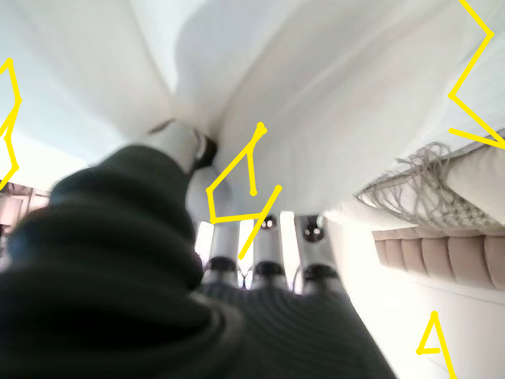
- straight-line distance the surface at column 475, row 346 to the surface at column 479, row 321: 5.0 inches.
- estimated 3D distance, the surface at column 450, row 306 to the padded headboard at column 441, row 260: 15.2 inches.
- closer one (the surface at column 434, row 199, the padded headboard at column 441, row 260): The surface at column 434, row 199.
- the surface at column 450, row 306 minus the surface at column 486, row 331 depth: 8.6 inches.
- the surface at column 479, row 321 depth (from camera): 45.5 inches.
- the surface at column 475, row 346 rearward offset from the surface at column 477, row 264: 7.0 inches.
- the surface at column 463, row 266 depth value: 41.5 inches.
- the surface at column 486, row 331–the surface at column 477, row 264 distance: 16.3 inches.
